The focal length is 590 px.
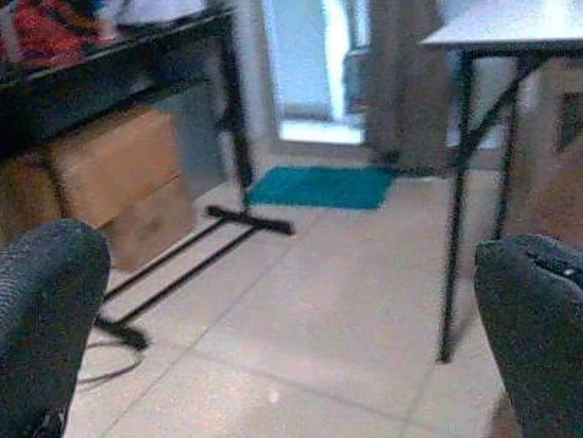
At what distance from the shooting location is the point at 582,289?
7.9 centimetres

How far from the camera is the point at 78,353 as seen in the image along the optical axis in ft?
0.295

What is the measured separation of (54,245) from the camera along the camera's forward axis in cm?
8.4

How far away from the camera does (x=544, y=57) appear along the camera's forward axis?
3.004ft

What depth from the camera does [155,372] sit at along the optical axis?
4.220ft

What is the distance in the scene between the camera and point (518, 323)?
3.62 inches

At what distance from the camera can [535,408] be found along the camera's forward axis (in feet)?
0.298

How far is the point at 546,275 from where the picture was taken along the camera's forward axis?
8.4 cm

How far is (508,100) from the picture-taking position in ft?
3.503

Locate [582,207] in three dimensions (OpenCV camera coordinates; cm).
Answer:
(31.4, -1.3, 66.0)
